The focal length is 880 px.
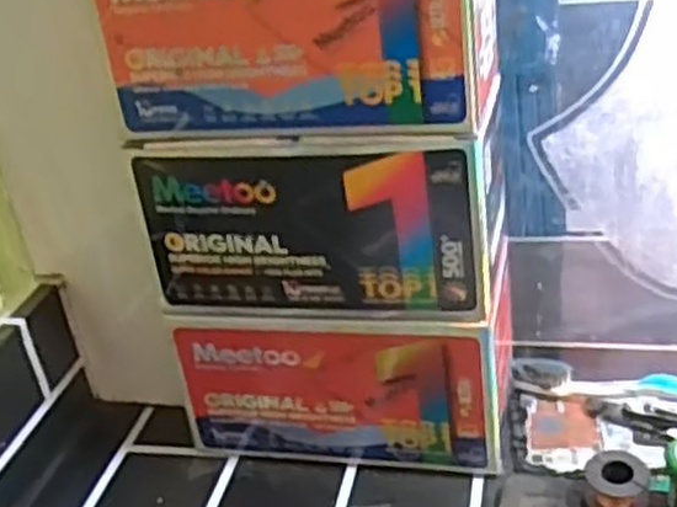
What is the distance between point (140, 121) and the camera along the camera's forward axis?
1.390 ft

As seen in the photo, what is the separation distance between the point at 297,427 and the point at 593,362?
196 millimetres

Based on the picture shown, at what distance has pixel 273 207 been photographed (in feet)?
1.39

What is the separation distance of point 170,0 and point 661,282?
31.1 centimetres

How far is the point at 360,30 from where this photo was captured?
1.236ft

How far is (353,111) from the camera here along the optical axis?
0.39m

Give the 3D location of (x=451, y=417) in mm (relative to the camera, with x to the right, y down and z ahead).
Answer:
(59, 85, 459)

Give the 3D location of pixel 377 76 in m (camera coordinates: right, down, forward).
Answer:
(0.017, -0.078, 0.385)

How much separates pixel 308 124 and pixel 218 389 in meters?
0.17

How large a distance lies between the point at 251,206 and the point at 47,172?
14.6 centimetres

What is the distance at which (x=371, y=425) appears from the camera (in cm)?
47.9

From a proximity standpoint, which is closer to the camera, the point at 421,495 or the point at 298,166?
the point at 298,166

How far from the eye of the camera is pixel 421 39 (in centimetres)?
37.4

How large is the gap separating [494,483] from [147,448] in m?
0.21

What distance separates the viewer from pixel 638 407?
1.606 ft

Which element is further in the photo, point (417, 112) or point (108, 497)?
point (108, 497)

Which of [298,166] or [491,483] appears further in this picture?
[491,483]

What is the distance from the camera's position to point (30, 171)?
1.631 ft

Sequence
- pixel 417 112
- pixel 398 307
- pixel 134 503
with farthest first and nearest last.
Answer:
pixel 134 503 → pixel 398 307 → pixel 417 112

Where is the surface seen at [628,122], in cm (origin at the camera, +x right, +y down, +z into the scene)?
(15.6, -7.0, 46.8)

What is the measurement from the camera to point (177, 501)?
49.1 centimetres

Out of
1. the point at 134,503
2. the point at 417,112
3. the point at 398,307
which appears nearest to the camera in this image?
the point at 417,112

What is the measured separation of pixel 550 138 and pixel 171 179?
208 mm
